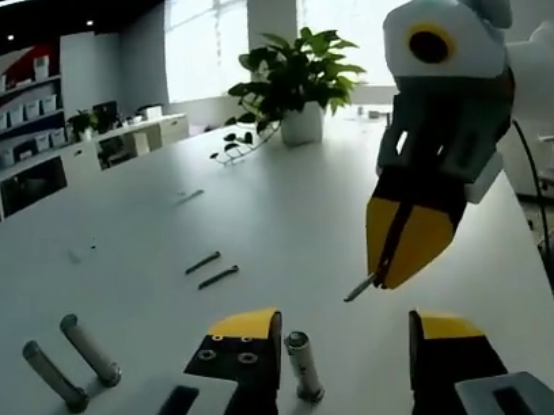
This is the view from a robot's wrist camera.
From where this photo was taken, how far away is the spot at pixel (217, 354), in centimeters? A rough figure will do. 8 centimeters
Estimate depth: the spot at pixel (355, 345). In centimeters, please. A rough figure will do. 20 centimeters
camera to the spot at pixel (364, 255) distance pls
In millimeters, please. 307 millimeters
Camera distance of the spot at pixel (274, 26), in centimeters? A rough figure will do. 252 centimeters
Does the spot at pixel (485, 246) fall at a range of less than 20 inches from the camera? yes
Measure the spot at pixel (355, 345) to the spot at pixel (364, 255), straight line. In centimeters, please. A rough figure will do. 13 centimeters
